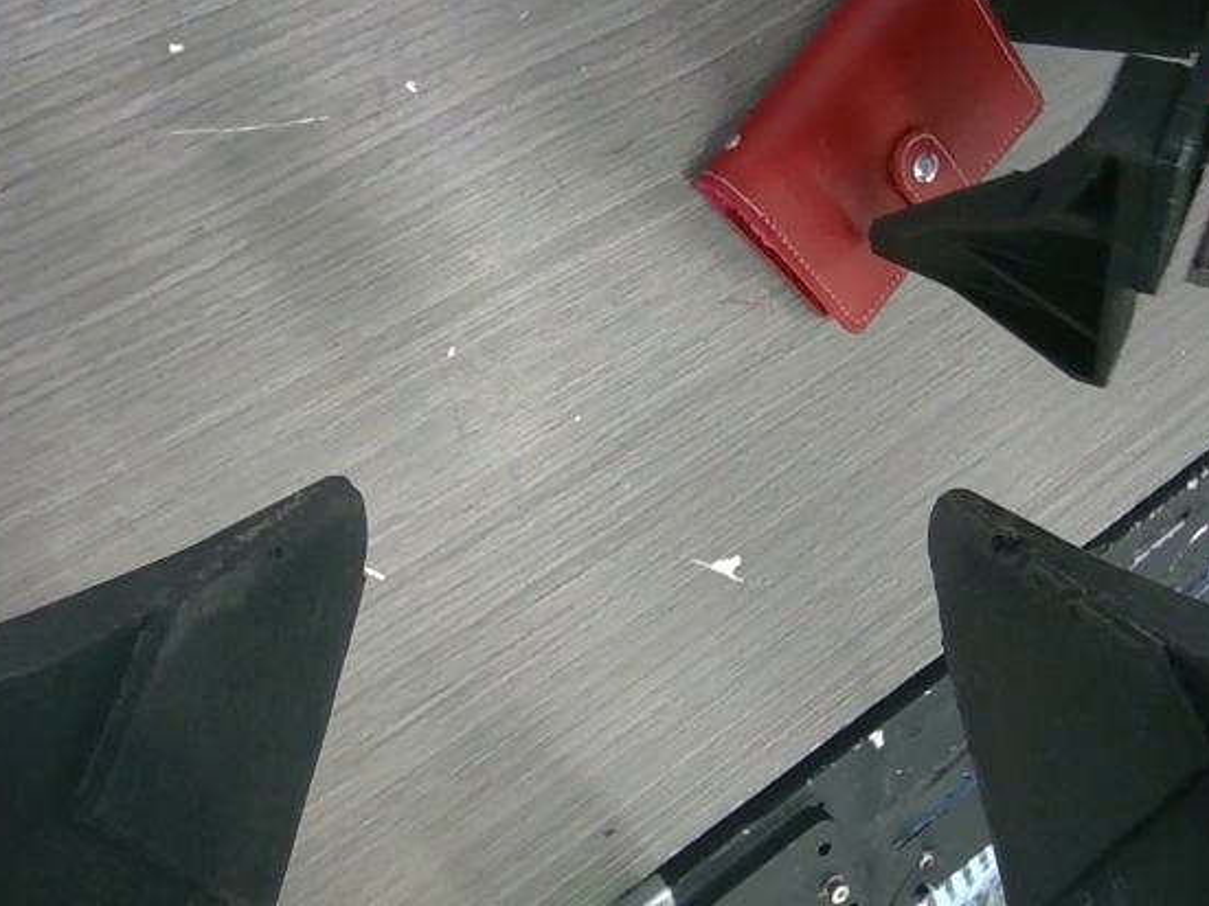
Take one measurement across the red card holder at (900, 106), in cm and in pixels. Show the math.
Physical span ≈ 10.6 cm
Edge pixels: (774, 262), (987, 5)
Apparent span = sqrt((987 - 774)^2 + (262 - 5)^2) = 334 px
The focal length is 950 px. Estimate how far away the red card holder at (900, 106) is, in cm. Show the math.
Distance = focal length * physical span / apparent span = 950 * 10.6 / 334 = 30.1 cm
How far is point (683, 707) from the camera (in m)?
0.342
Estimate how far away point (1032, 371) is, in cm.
37.7
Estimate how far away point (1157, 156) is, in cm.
17.4
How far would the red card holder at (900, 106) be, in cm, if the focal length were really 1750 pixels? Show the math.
Distance = focal length * physical span / apparent span = 1750 * 10.6 / 334 = 55.5 cm
